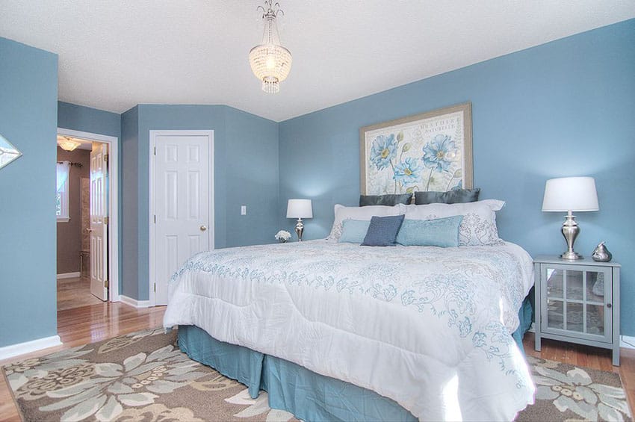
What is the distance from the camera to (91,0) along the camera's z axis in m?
2.20

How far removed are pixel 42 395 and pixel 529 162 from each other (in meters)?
3.91

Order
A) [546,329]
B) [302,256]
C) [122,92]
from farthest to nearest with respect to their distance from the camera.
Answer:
[122,92] → [546,329] → [302,256]

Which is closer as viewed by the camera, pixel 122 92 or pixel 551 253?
pixel 551 253

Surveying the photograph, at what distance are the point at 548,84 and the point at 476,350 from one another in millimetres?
2671

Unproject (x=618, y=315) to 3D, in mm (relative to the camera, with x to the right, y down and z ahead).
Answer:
(2008, 698, 2188)

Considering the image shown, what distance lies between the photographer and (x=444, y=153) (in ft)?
10.9

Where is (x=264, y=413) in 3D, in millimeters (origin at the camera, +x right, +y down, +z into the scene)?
(-278, 1054, 1706)

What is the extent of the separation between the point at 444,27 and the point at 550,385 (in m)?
2.57

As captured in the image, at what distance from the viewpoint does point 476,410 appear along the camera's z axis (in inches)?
43.8

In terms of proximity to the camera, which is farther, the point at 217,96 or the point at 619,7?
the point at 217,96

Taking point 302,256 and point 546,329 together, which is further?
point 546,329

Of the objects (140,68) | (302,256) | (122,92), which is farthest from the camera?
(122,92)

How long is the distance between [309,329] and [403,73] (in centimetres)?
284

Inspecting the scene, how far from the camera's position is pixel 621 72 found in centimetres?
251

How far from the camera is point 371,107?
397 cm

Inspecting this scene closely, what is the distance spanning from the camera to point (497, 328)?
1.17m

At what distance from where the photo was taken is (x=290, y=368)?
171 centimetres

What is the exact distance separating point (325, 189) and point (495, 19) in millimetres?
2619

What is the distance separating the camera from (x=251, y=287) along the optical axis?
1.89 m

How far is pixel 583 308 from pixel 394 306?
74.8 inches

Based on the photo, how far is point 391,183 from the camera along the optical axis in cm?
372

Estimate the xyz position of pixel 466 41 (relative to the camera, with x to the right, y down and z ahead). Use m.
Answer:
(1.25, -1.43, 2.76)
